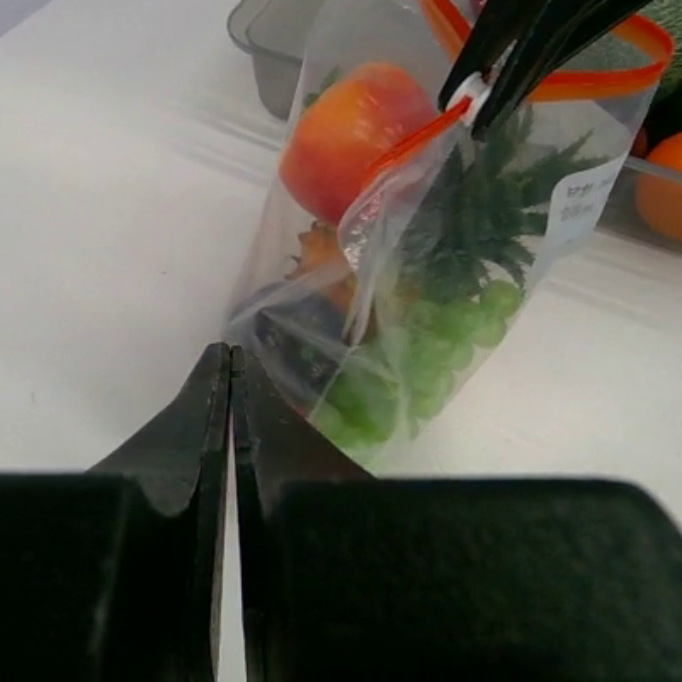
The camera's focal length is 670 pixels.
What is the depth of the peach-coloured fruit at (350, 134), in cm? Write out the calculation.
Real size ≈ 7.9 cm
Edges: (292, 198), (407, 73)
Size in the image = √((407 − 292)² + (198 − 73)²) = 170 px
Depth = focal length × real size / size in the image = 670 × 7.9 / 170 = 31.1 cm
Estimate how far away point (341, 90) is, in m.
0.309
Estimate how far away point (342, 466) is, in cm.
8.4
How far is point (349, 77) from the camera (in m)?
0.314
